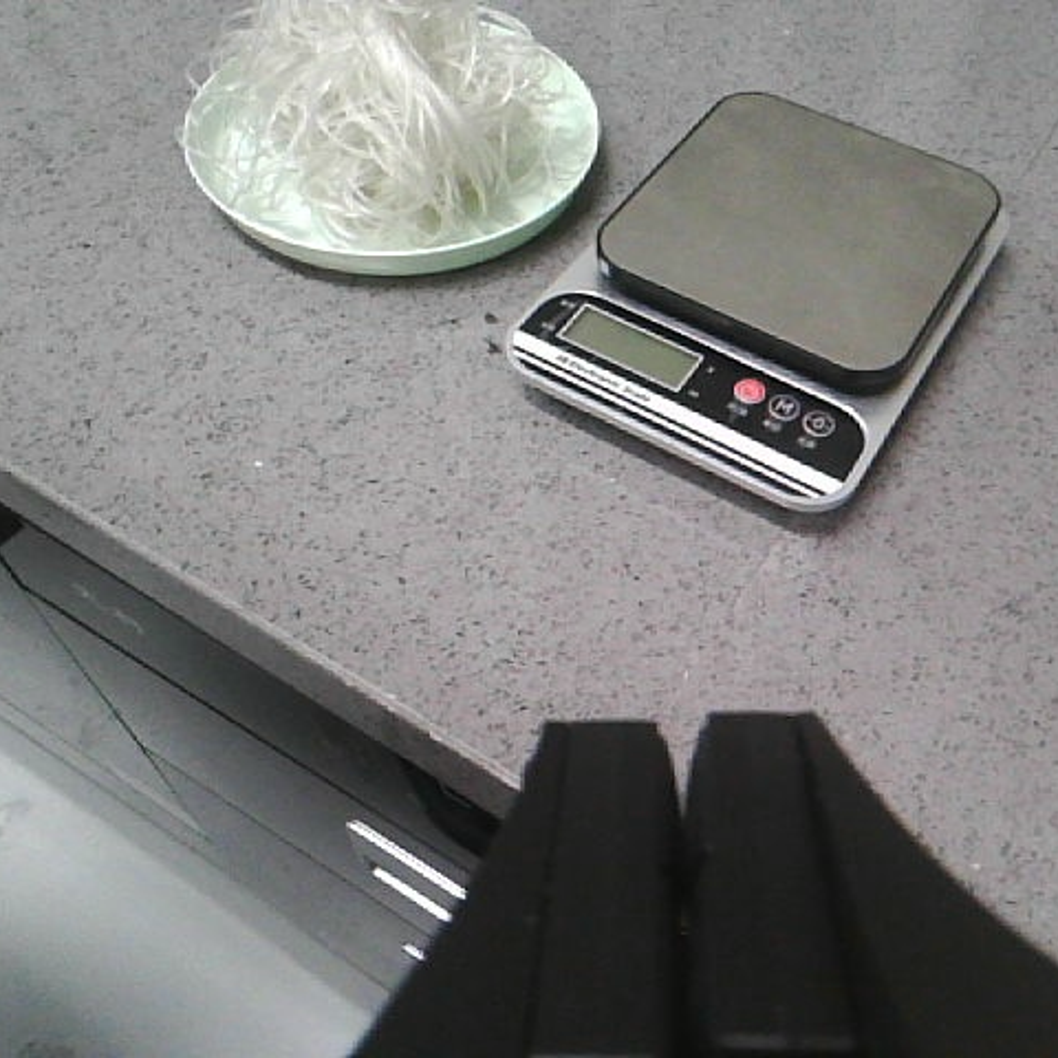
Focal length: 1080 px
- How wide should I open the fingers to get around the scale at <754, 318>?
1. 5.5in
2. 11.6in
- 1
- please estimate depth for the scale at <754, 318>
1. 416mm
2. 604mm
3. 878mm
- 1
